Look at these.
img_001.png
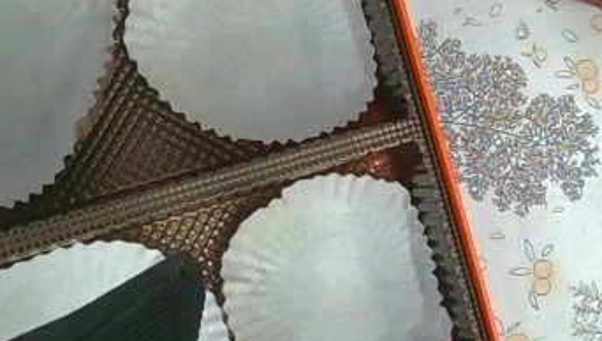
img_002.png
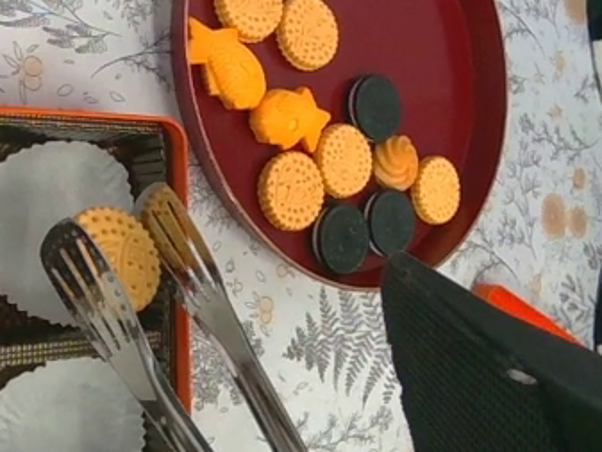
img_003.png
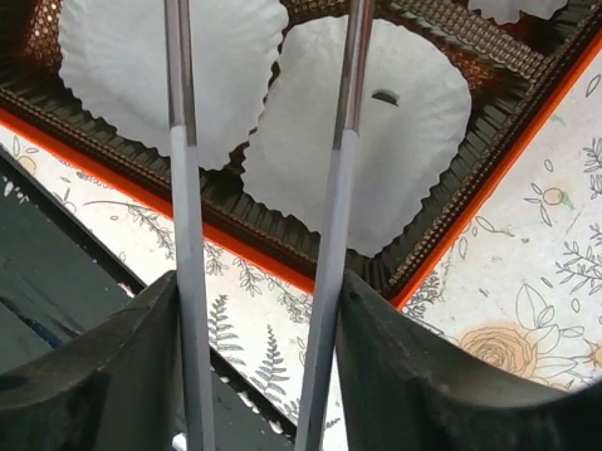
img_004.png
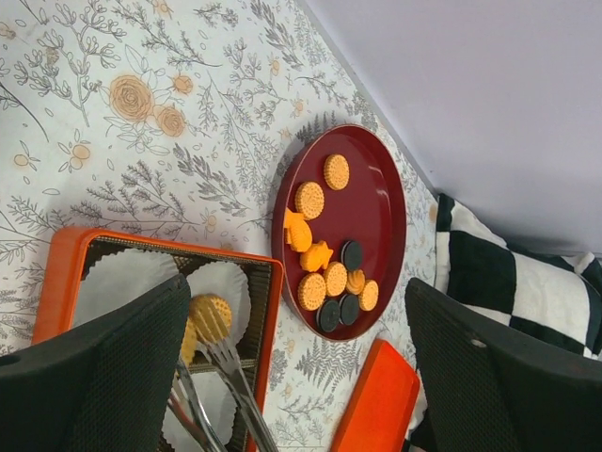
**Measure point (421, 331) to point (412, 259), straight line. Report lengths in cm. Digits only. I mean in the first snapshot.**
3.0

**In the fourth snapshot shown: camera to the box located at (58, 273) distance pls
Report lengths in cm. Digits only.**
28.4

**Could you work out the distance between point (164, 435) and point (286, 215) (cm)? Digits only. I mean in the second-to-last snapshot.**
13.0

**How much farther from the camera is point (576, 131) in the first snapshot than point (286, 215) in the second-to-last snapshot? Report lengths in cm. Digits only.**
10.6

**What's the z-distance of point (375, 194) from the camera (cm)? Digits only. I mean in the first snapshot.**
30.7

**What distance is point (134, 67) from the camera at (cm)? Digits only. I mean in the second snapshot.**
41.5

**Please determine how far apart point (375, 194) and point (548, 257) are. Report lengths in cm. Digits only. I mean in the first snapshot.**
9.3

